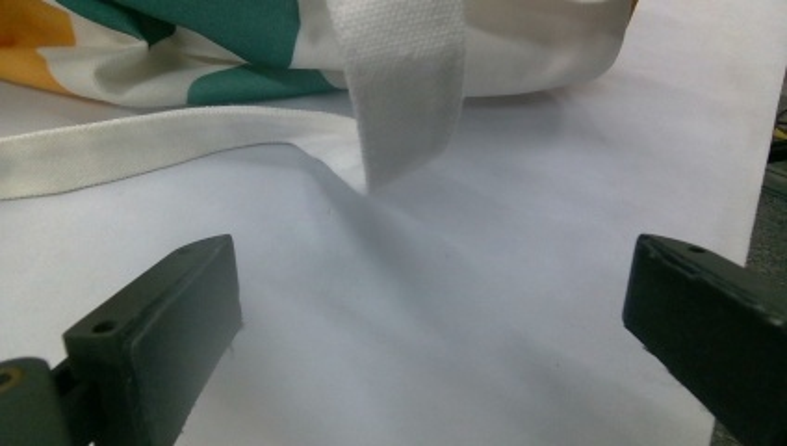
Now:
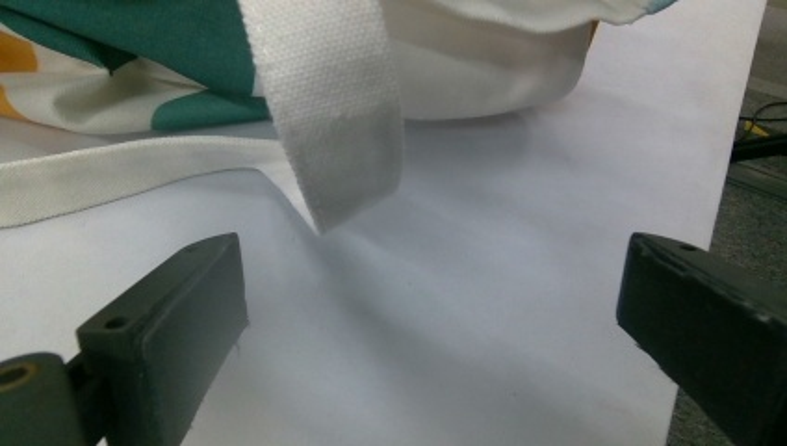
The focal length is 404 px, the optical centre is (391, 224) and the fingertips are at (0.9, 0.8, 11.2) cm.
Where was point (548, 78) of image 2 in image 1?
[585, 56]
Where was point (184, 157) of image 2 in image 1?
[220, 128]
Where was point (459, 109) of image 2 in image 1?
[497, 85]
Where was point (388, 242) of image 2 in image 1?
[423, 215]
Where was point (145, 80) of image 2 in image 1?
[181, 58]
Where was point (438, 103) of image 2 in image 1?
[477, 77]
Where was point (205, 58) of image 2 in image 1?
[246, 27]
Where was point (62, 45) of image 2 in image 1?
[104, 17]
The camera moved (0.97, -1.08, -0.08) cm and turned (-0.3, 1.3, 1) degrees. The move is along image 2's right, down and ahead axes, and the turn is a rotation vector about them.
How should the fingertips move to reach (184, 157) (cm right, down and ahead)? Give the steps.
Same point in image 1: (220, 128)
Lens distortion: small
Corrected for the turn = (220, 128) rotated by (0.3, -1.3, -1) degrees = (207, 128)
Shift in y = 128 - 157 = -29 px
Pixels from centre = 128 - 224 = -96 px
Depth = (focal length × move down - pixels from centre × move ahead) / shift = (404 × (-1.08) - (-96) × (-0.08)) / (-29) = (-436.32 - 7.68) / (-29) = -444 / (-29) = 15.3 cm
Right of the camera = (x - centre x) × depth / focal length = (184 - 391) × 15.3 / 404 = -7.8 cm
Down from the camera = (y - centre y) × depth / focal length = (157 - 224) × 15.3 / 404 = -2.5 cm
Offset = (right, down, depth) - fingertips = (-7.8, -2.5, 15.3) - (0.9, 0.8, 11.2) = (-8.7, -3.3, 4.1) cm
Between the fingers? no
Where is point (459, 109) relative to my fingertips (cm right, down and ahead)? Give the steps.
Same point in image 1: (497, 85)
Lens distortion: small
Corrected for the turn = (497, 85) rotated by (0.3, -1.3, -1) degrees = (485, 82)
Shift in y = 82 - 109 = -27 px
Pixels from centre = 82 - 224 = -142 px
Depth = (focal length × move down - pixels from centre × move ahead) / shift = (404 × (-1.08) - (-142) × (-0.08)) / (-27) = (-436.32 - 11.36) / (-27) = -447.68 / (-27) = 16.6 cm
Right of the camera = (x - centre x) × depth / focal length = (459 - 391) × 16.6 / 404 = 2.8 cm
Down from the camera = (y - centre y) × depth / focal length = (109 - 224) × 16.6 / 404 = -4.7 cm
Offset = (right, down, depth) - fingertips = (2.8, -4.7, 16.6) - (0.9, 0.8, 11.2) = (1.9, -5.5, 5.4) cm
Between the fingers? no
